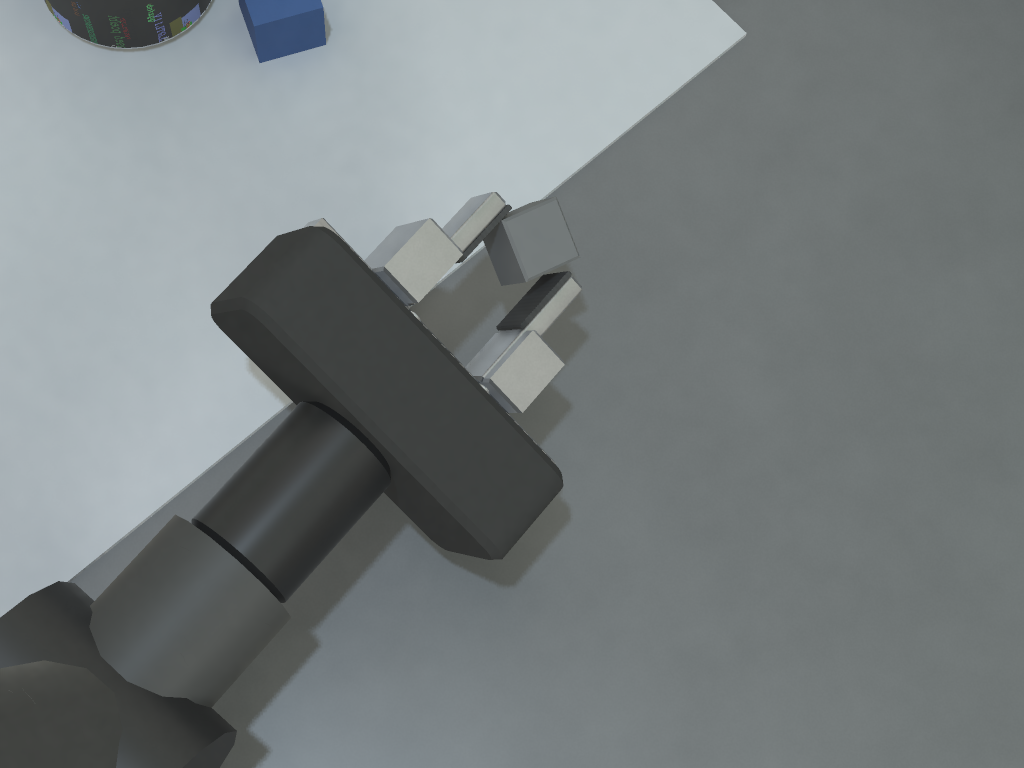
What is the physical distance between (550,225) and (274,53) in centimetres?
17.6

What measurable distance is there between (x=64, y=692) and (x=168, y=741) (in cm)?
3.8

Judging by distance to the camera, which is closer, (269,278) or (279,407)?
(269,278)

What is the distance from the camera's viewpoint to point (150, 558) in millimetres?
526

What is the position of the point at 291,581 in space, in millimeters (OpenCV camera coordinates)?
(-70, 63, 538)

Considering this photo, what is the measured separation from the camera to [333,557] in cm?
63.1

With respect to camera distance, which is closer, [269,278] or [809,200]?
[269,278]

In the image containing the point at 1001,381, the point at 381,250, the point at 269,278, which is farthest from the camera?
the point at 1001,381

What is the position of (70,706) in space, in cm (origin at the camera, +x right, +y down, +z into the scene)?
(-12.4, 9.0, 47.2)

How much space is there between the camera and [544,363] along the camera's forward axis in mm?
575

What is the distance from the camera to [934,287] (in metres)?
0.684

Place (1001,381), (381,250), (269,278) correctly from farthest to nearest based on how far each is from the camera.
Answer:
(1001,381) → (381,250) → (269,278)

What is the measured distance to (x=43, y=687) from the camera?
0.470m

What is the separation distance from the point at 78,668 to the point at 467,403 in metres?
0.147

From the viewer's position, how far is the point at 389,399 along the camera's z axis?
0.539 metres

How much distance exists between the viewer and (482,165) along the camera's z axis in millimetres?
686

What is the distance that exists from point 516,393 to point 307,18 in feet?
0.660

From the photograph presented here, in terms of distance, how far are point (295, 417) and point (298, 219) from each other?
146mm

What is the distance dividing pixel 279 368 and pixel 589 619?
0.159 meters

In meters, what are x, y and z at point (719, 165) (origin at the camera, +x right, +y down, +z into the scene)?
(0.086, -0.090, 0.696)

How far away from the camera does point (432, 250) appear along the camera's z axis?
0.558m

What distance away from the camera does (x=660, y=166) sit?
694mm
